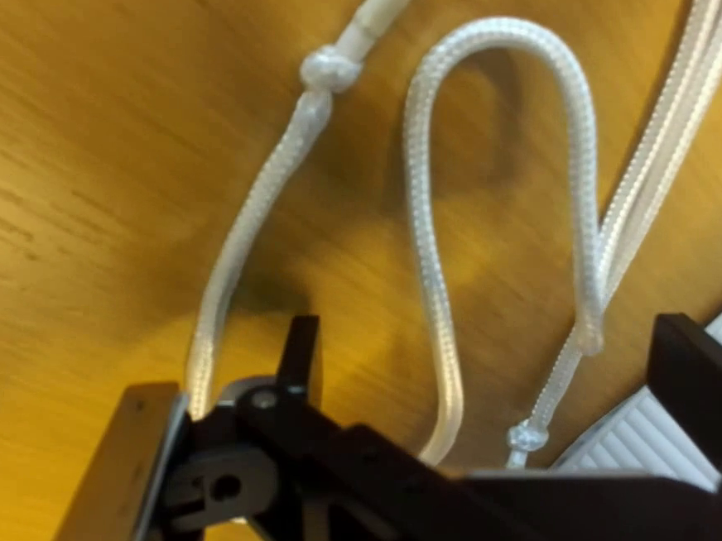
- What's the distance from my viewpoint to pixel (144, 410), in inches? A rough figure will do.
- 4 in or so.
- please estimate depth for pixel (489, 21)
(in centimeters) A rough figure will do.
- Roughly 13 cm.
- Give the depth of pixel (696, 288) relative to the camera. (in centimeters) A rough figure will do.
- 21 cm or so.
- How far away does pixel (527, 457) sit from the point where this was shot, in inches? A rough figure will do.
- About 9 in.
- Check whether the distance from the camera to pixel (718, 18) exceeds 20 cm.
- no
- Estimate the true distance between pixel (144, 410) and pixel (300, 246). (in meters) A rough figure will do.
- I'd say 0.05 m.
